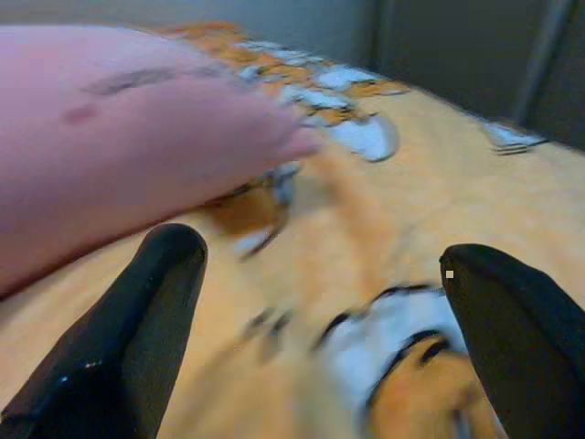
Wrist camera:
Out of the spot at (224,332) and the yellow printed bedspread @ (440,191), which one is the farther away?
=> yellow printed bedspread @ (440,191)
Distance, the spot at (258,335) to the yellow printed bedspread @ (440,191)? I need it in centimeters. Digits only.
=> 26.9
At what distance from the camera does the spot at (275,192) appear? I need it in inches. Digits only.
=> 15.5
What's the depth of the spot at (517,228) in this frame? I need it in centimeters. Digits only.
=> 35.0
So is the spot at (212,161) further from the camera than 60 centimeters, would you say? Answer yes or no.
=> no
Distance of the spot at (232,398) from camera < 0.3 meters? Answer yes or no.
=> yes
